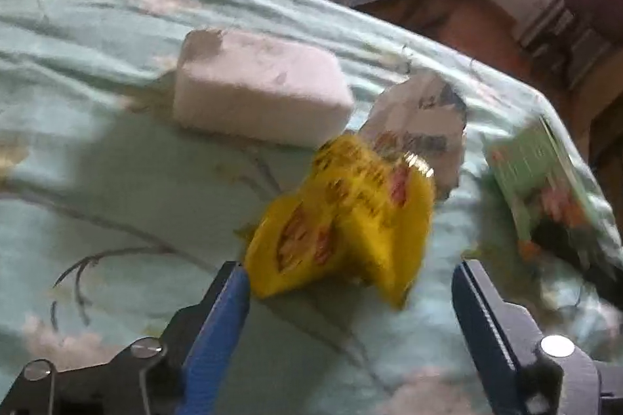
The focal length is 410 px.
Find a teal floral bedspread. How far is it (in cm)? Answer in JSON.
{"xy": [18, 202], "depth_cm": 10.9}
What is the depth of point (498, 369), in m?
0.075
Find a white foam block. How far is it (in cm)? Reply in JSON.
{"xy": [237, 83], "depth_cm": 15.8}
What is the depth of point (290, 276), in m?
0.129
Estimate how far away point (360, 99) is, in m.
0.239
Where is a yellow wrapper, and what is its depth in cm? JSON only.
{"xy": [361, 211], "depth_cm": 12.7}
